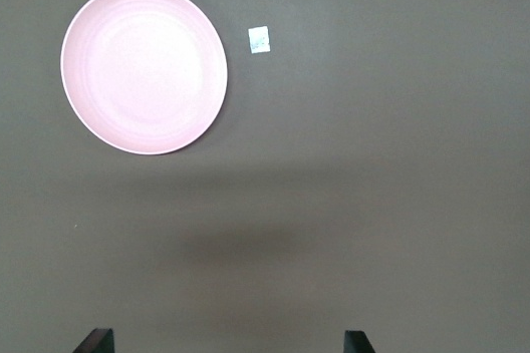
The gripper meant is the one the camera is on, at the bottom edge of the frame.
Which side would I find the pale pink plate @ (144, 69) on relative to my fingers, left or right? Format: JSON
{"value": "left"}

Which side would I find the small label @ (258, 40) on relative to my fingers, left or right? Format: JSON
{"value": "right"}

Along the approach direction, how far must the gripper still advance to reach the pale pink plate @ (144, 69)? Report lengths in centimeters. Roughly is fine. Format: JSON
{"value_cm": 34}

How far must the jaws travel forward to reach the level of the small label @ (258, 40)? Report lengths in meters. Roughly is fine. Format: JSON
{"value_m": 0.34}

